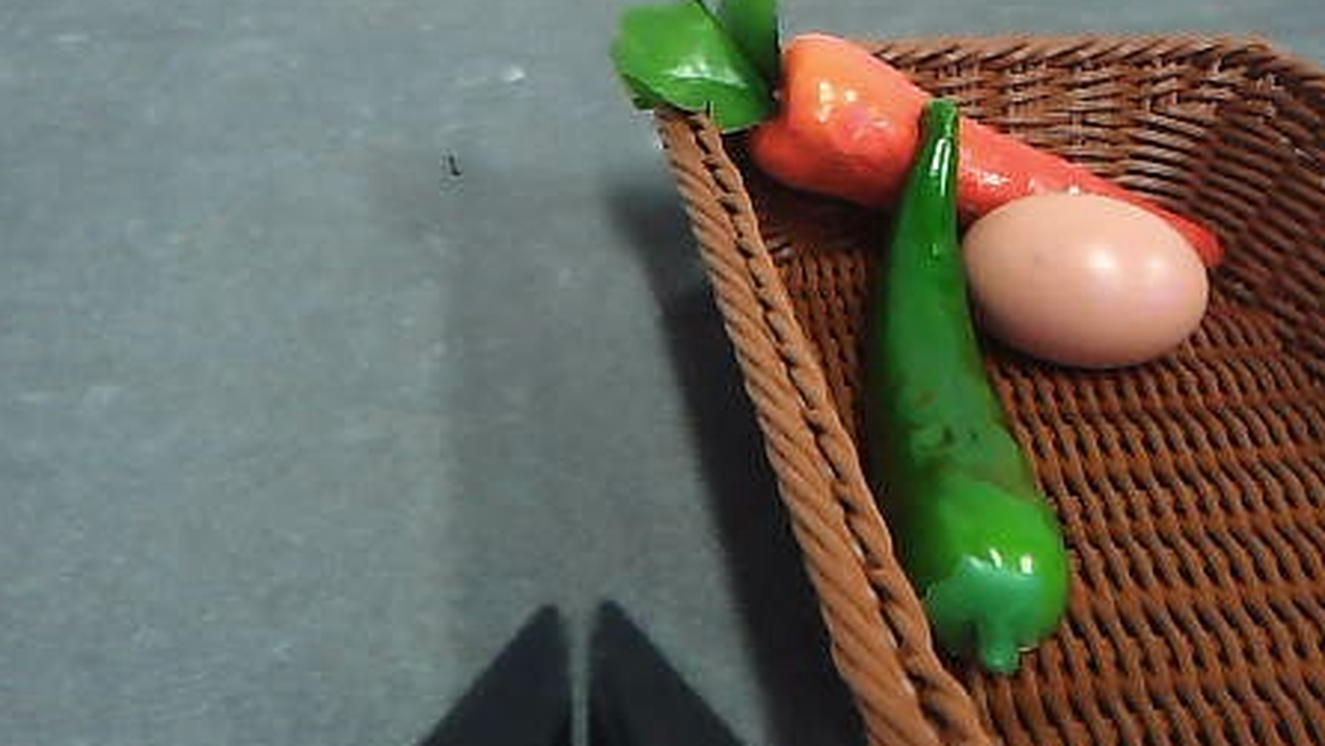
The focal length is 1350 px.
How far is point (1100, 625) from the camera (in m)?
0.281
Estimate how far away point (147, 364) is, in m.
0.370
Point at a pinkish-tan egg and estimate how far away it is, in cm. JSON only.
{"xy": [1082, 277], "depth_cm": 33.2}
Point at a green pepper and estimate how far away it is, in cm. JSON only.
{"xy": [964, 506], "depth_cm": 26.1}
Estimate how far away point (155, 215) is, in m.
0.442
